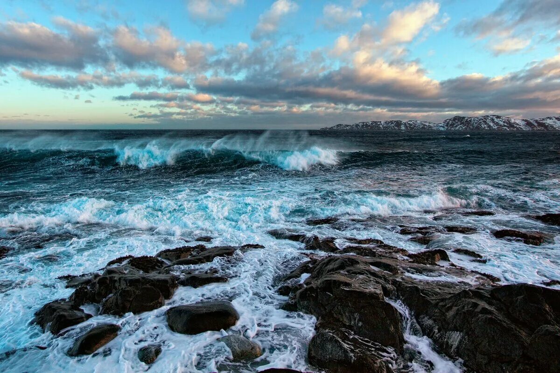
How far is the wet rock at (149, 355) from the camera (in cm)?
405.5
